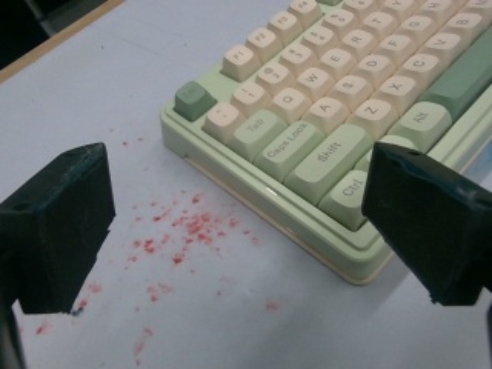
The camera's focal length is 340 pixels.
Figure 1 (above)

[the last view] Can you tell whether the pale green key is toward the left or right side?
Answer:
right
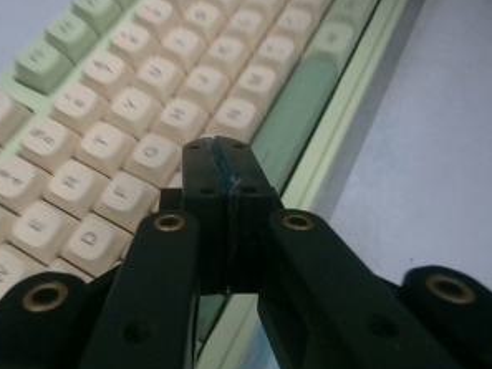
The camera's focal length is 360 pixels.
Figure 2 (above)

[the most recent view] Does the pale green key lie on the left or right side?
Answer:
left
